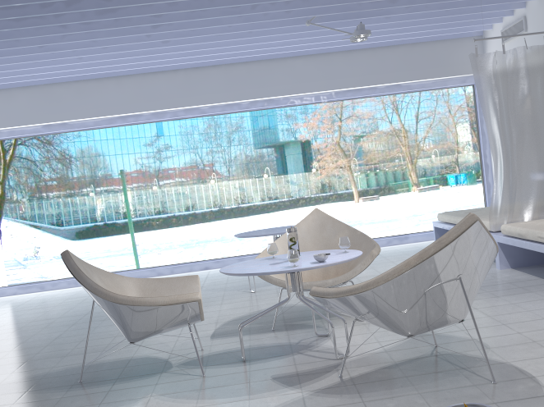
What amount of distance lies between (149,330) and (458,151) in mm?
7811

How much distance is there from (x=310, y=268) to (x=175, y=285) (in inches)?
45.1

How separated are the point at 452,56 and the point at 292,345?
571cm

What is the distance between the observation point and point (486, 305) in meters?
4.77

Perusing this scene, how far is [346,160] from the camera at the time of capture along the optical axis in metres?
10.7

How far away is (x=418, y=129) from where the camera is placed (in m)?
10.8

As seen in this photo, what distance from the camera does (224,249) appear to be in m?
10.7

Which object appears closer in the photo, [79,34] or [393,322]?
[393,322]

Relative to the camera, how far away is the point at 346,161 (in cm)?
1075

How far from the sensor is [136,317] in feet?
12.6

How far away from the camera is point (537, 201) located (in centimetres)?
618

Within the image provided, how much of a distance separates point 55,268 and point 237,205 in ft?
9.09

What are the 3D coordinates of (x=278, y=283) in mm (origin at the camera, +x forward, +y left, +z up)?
(4837, -47, -534)

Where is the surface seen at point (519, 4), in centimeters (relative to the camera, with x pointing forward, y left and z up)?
(754, -257, 206)

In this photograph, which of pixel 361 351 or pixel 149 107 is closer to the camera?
pixel 361 351

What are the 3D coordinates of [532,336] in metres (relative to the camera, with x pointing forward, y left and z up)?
(3.83, -1.40, -0.71)

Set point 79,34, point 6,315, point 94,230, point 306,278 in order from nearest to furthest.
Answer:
point 306,278, point 79,34, point 6,315, point 94,230

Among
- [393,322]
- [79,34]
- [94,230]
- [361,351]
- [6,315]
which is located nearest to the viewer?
[393,322]

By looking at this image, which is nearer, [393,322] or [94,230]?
[393,322]

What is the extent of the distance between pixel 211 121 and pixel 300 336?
257 inches

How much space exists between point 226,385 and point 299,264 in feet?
2.45

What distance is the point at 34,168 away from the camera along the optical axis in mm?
10628

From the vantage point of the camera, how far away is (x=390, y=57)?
8.95 metres
